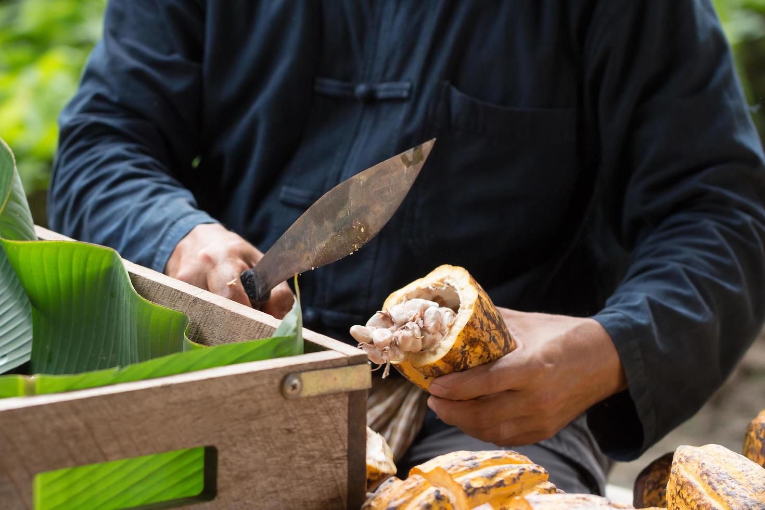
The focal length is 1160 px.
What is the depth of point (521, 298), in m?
1.343
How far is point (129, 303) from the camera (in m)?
0.931
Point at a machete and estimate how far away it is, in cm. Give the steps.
Pixel: (336, 222)
Endpoints: (245, 291), (434, 141)
Size in pixels = √((434 − 245)² + (291 − 141)²) = 241 px
Real size ≈ 20.4 cm
Depth = focal length × real size ÷ size in pixels = 1160 × 20.4 ÷ 241 = 98.2 cm
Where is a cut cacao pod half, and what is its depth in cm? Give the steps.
Pixel: (436, 328)
Endpoints: (353, 337), (500, 316)
Size in pixels = √((500 − 353)² + (337 − 316)²) = 148 px
Real size ≈ 12.7 cm
Depth = focal length × real size ÷ size in pixels = 1160 × 12.7 ÷ 148 = 99.5 cm
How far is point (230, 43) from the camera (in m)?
1.413
